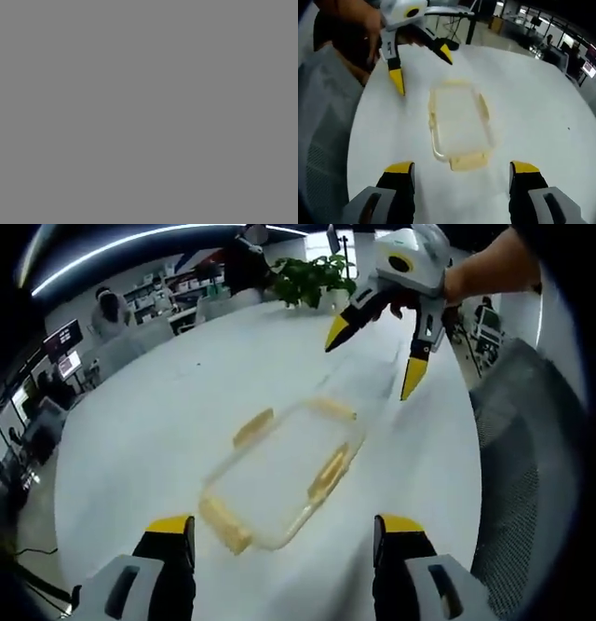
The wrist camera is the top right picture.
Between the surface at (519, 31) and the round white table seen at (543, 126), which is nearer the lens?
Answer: The round white table seen at (543, 126).
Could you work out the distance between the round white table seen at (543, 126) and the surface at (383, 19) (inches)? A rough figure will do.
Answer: 17 in.
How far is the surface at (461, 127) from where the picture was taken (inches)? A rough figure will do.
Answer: 9 in.
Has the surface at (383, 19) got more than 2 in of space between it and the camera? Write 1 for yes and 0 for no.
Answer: 1
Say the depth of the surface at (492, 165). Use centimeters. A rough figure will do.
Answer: 18 cm.
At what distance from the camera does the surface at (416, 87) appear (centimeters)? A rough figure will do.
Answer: 27 cm.
